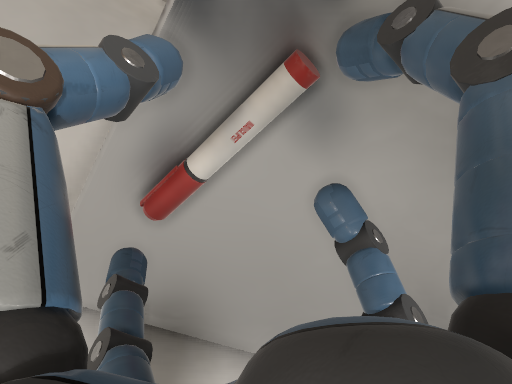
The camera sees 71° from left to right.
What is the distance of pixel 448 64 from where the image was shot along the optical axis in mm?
89

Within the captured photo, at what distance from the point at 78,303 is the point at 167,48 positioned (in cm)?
10.2

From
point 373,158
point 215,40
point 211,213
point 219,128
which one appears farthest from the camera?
point 211,213

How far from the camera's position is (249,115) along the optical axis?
7.16 inches

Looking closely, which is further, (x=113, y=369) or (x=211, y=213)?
(x=211, y=213)

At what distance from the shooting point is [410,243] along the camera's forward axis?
0.28 m

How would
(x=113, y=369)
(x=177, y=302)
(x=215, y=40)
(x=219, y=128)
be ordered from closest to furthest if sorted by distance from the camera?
(x=113, y=369) < (x=215, y=40) < (x=219, y=128) < (x=177, y=302)

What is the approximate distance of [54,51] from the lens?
9.0cm

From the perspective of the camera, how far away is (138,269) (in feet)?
0.69

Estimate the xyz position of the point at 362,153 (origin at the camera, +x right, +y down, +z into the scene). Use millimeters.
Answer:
(65, -23, 219)

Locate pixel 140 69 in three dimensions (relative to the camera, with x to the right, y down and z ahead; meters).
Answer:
(-0.036, -0.039, 0.114)

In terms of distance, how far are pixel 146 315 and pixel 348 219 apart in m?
0.24

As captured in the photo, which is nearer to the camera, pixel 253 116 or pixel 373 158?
pixel 253 116

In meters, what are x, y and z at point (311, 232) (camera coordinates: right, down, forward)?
(0.041, 0.030, 0.266)

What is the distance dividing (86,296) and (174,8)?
26.1 centimetres

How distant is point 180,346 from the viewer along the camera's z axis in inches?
14.42

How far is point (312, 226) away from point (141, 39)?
0.579 ft

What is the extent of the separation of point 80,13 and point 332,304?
2.225 feet

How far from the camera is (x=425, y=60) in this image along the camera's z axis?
0.322 feet

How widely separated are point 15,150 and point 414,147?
206mm

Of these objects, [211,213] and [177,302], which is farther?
[177,302]

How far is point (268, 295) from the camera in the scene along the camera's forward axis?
0.32 metres

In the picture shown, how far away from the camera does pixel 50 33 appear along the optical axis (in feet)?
1.90
